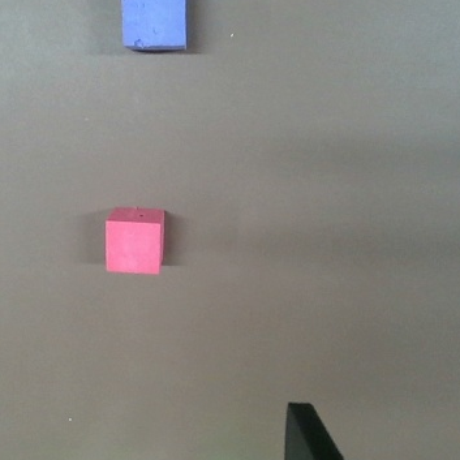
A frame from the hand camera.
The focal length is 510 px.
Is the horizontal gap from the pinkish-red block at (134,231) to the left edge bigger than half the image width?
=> No.
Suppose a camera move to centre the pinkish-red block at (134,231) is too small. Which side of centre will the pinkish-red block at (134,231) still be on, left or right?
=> Left.
